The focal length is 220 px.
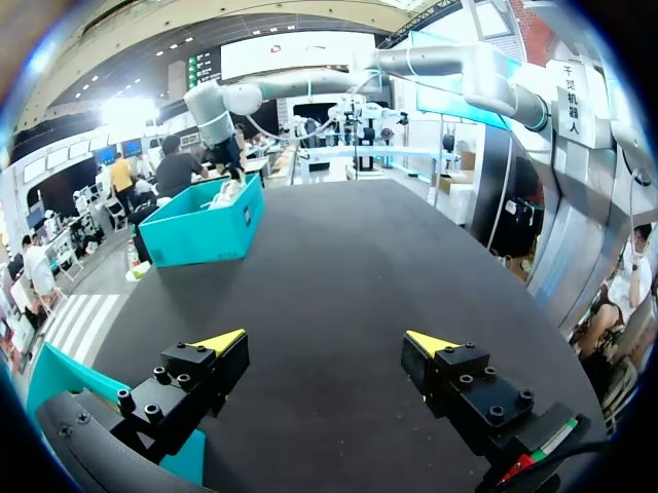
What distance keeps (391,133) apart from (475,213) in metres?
3.742

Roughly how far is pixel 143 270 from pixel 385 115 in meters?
3.222

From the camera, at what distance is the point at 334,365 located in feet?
0.900

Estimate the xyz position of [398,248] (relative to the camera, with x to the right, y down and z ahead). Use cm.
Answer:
(17.8, -1.0, 52.1)

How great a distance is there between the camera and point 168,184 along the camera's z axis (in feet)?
4.716

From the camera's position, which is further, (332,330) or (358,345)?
(332,330)

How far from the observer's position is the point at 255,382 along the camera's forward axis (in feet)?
0.819

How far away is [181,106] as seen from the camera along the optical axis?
4.541 metres

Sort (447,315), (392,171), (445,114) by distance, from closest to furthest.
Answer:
(447,315) < (445,114) < (392,171)

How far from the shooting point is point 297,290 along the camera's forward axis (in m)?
0.413

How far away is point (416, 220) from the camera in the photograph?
25.63 inches

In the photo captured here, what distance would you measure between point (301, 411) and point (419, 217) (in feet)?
2.132

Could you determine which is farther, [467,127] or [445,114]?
[467,127]

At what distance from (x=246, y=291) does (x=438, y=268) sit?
0.416 meters

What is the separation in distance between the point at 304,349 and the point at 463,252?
453 millimetres

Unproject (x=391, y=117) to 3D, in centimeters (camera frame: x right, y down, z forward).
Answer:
(91.7, -191.4, 257.3)

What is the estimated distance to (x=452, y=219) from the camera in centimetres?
193.2

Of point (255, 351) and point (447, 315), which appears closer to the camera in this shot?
point (255, 351)

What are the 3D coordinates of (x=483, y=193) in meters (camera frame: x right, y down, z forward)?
(1.467, -0.547, 1.594)

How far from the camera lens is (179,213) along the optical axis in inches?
25.02

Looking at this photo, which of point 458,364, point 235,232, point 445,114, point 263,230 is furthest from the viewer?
point 445,114

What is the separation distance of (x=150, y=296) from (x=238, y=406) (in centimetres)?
36.8

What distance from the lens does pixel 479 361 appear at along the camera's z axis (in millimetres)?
61
